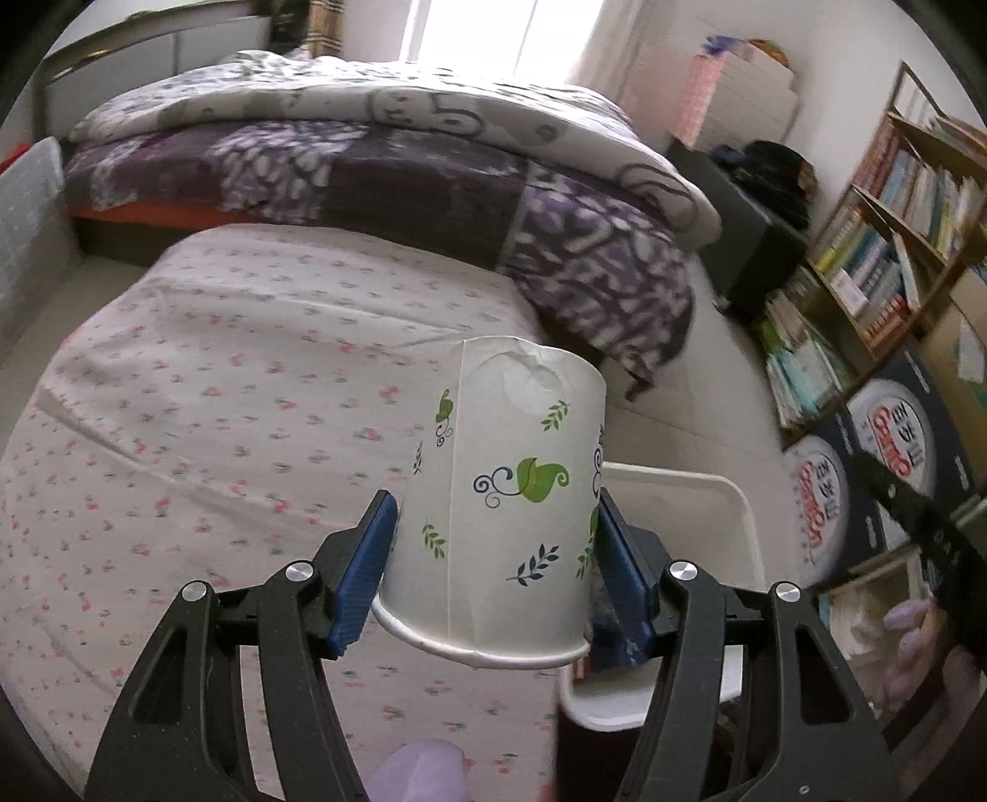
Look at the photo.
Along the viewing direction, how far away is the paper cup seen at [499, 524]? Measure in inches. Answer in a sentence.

The paper cup seen at [499, 524] appears at a camera distance of 3.4 in.

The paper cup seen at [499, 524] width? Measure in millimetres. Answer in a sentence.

A grasp on the paper cup seen at [499, 524] requires a jaw opening of about 53 mm.

